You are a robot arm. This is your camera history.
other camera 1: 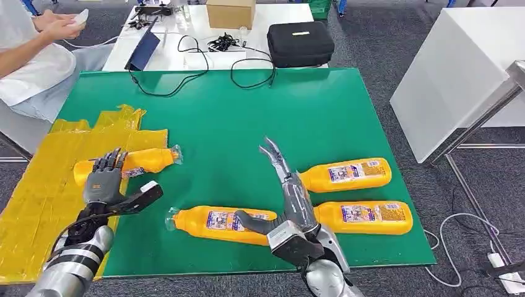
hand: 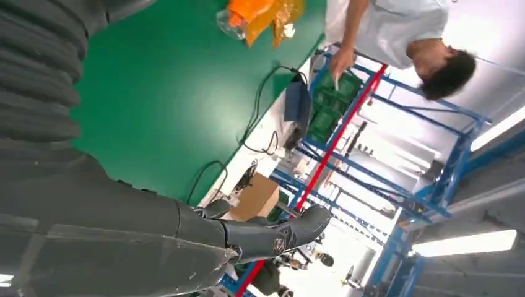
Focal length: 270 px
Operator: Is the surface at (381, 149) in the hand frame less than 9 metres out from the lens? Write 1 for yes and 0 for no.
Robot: 1
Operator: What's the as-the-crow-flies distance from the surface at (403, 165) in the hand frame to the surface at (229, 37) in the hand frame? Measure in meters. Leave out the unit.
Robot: 4.99
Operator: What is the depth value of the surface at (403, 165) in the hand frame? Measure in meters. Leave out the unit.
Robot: 4.78
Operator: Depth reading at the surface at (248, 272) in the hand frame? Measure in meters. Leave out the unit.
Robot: 2.06
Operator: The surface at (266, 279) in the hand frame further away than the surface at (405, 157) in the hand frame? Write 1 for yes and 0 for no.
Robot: 0
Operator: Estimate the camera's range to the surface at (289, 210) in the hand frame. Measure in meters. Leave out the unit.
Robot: 2.24
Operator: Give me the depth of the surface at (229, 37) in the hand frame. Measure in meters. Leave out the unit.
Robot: 0.54
